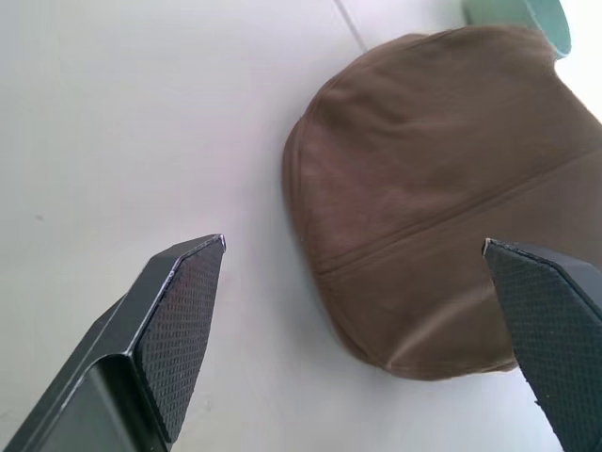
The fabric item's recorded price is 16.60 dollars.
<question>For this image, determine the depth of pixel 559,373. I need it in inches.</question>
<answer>Pixel 559,373 is at a depth of 2.9 inches.</answer>
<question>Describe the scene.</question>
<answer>A piece of brown fabric with a seam across it lies on a pale, whitish surface. Two dark gripper fingers with textured pads reach in from the lower left and lower right. Part of a light green object shows at the top right.</answer>
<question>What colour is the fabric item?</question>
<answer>The fabric item is brown.</answer>
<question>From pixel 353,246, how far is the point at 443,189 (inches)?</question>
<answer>The straight-line distance between pixel 353,246 and the point at 443,189 is 2.4 inches.</answer>
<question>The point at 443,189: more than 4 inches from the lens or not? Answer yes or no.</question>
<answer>yes</answer>
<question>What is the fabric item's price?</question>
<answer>The fabric item's price is 16.60 dollars.</answer>
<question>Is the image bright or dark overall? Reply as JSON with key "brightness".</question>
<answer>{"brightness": "bright"}</answer>
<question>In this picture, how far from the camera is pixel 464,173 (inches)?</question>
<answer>From the lens, pixel 464,173 is about 8.1 inches away.</answer>
